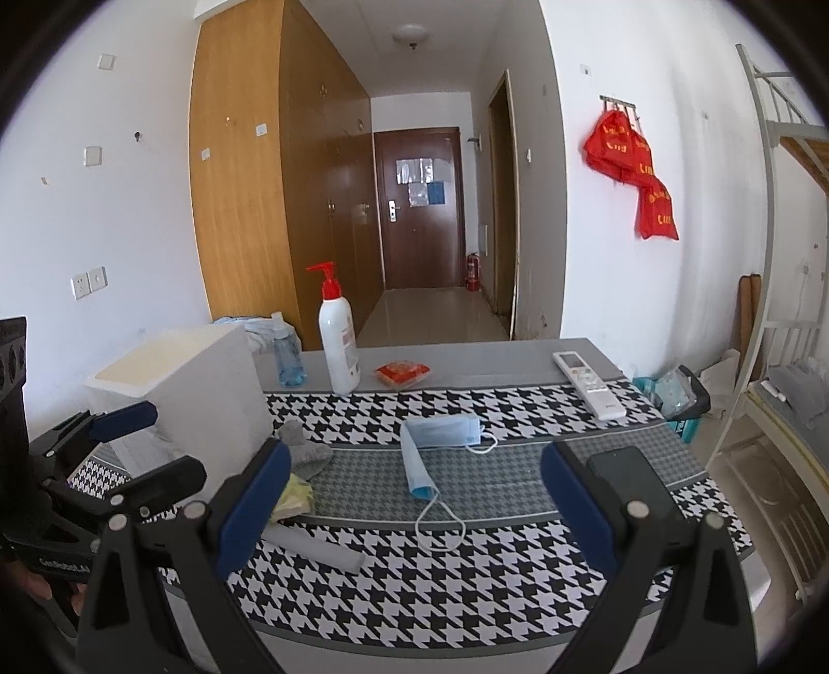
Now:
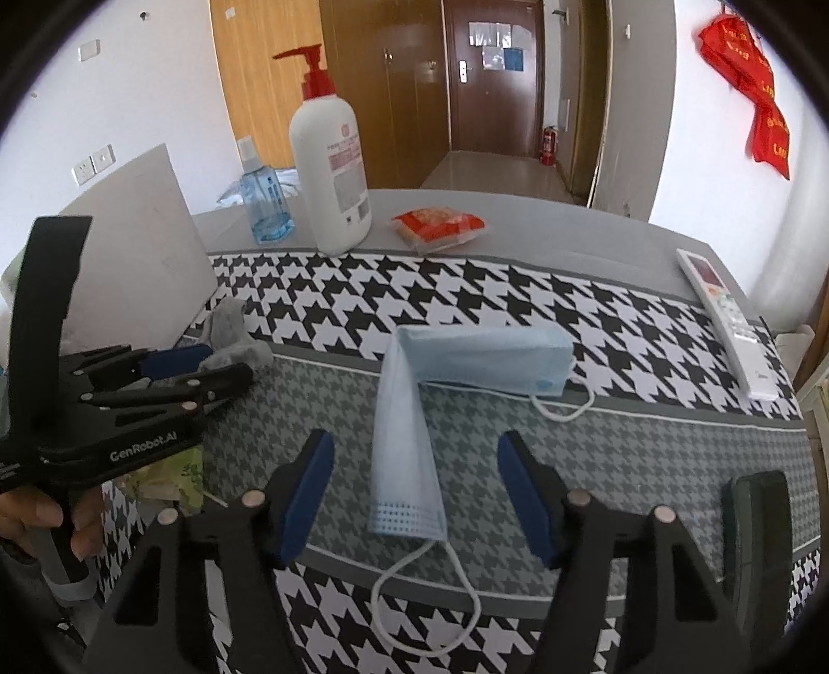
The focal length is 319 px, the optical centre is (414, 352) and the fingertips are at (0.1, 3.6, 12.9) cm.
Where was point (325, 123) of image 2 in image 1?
[339, 316]
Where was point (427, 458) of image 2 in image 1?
[427, 473]
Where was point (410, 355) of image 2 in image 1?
[410, 432]
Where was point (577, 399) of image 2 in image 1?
[489, 444]
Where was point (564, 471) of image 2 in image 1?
[487, 471]
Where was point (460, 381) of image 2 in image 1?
[432, 445]
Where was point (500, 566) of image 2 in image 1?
[468, 509]
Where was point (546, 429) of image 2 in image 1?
[476, 457]
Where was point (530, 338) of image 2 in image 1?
[458, 419]
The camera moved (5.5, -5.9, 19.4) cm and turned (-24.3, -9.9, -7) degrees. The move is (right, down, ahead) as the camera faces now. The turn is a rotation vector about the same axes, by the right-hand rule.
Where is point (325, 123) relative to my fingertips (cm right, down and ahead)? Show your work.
In image 1: (339, 316)
Lens distortion: too large to triangulate
Depth by eye ~ 19.2 cm
Right of the camera ~ -7.0 cm
Down from the camera ~ -17.7 cm
From the fingertips = (right, down, depth) - fingertips = (-7.0, -17.7, 19.2) - (0.1, 3.6, 12.9) = (-7.1, -21.3, 6.3) cm
Between the fingers? no
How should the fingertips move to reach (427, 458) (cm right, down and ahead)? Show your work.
In image 1: (427, 473)
Lens distortion: small
Corrected for the turn = (427, 473) rotated by (24.3, 9.9, 7) degrees = (475, 337)
Disparity in y = 337 - 458 = -121 px
Pixels from centre = 337 - 352 = -15 px
Depth = (focal length * move down - pixels from centre * move ahead) / disparity = (319 * (-5.9) - (-15) * 19.4) / (-121) = (-1882.1 - (-291)) / (-121) = -1591.1 / (-121) = 13.1 cm
Right of the camera ~ 0.5 cm
Down from the camera ~ 4.5 cm
From the fingertips = (right, down, depth) - fingertips = (0.5, 4.5, 13.1) - (0.1, 3.6, 12.9) = (0.4, 0.9, 0.2) cm
Between the fingers? yes
